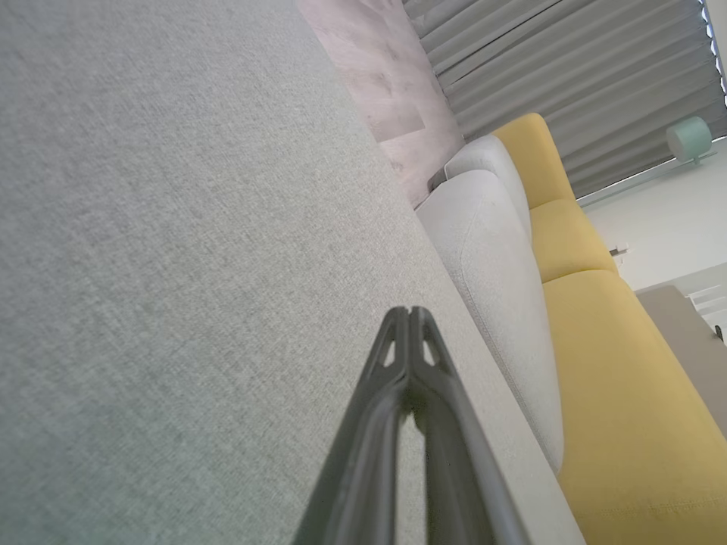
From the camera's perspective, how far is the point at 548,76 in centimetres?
298.5

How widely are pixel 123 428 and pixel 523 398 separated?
0.683 meters

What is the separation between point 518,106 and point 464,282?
10.383 ft

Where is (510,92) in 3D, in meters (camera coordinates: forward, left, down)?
(3.131, -1.267, -1.566)

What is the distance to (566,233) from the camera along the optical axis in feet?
6.262

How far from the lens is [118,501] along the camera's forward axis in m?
0.104

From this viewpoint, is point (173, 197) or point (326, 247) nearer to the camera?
point (173, 197)

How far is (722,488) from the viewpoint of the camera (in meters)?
0.588

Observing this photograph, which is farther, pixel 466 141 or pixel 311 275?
pixel 466 141

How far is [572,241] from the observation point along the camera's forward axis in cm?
178.0

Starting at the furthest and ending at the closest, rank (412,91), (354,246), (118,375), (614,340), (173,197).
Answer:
(412,91)
(614,340)
(354,246)
(173,197)
(118,375)

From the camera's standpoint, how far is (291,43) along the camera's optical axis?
306 mm

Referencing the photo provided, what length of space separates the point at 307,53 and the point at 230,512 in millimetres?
333

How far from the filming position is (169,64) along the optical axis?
18.0 cm

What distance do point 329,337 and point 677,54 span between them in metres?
3.874

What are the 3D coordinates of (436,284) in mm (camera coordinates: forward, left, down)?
(352, -70, 11)

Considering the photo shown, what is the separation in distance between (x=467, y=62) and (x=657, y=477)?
336.3 centimetres

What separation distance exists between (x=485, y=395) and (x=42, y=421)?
0.313 metres

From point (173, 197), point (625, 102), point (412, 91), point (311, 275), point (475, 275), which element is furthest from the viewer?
point (625, 102)

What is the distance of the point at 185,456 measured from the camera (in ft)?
0.394

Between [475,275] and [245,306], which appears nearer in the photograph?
[245,306]

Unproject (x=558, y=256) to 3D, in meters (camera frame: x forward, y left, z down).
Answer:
(1.707, -0.944, -0.078)

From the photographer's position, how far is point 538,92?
3055 mm
